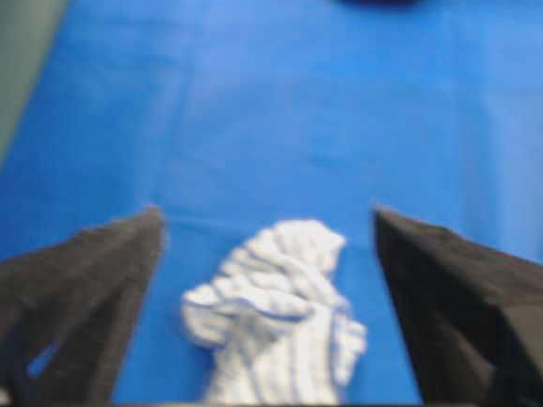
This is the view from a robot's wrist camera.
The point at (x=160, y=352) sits 46.2 centimetres from the camera.
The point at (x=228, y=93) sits 58.9 centimetres from the camera.
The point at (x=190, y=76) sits 60.0 centimetres from the camera.
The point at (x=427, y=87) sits 58.0 centimetres from the camera.
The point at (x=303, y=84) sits 58.9 centimetres from the camera.
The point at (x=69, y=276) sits 10.8 centimetres from the camera.
